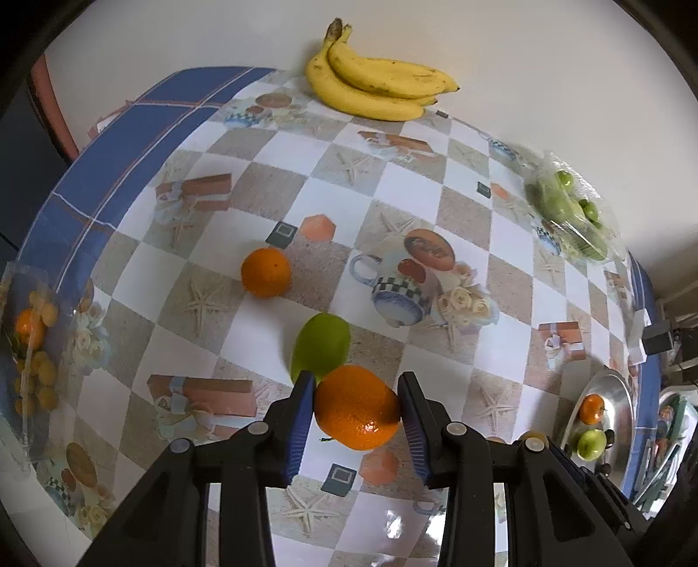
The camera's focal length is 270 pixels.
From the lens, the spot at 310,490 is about 16.4 centimeters away.
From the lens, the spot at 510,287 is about 24.6 centimeters away.
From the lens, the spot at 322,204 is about 23.5 centimeters away.
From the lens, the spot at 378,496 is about 16.9 centimeters away.
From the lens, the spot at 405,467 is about 18.0 centimeters away.
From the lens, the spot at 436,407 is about 8.9 centimeters away.
